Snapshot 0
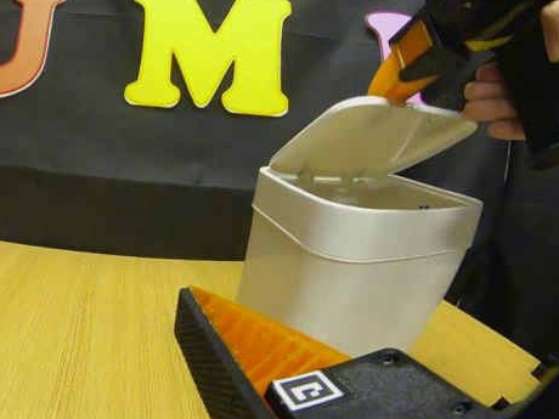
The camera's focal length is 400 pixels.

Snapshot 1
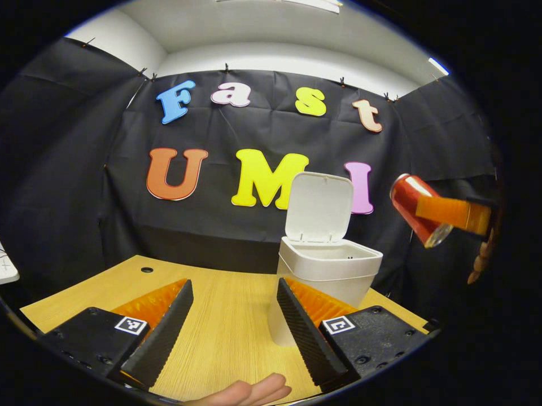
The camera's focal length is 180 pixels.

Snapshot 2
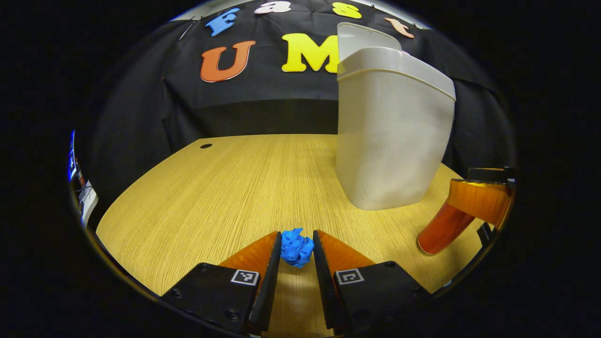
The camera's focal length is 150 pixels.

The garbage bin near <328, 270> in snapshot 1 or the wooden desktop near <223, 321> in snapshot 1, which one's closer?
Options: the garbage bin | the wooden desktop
the garbage bin
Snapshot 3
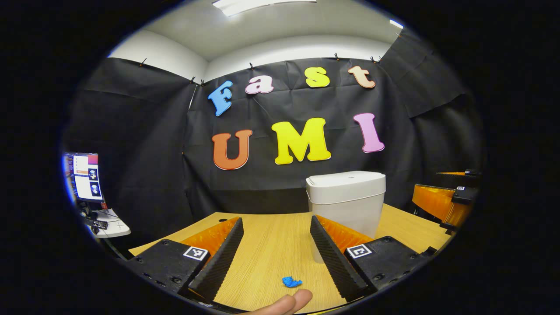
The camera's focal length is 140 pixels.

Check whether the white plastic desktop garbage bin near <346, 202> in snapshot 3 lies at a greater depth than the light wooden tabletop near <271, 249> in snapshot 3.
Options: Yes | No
No
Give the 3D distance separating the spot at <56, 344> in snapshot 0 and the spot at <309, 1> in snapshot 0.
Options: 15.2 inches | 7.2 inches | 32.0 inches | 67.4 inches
32.0 inches
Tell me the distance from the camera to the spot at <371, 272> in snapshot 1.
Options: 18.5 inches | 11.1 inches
11.1 inches
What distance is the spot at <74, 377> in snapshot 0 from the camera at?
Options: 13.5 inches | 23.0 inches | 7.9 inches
13.5 inches
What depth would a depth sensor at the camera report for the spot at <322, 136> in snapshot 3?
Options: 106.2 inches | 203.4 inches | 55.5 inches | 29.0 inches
29.0 inches
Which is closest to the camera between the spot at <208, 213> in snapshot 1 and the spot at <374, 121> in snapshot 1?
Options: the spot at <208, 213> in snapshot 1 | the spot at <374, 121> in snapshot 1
the spot at <208, 213> in snapshot 1
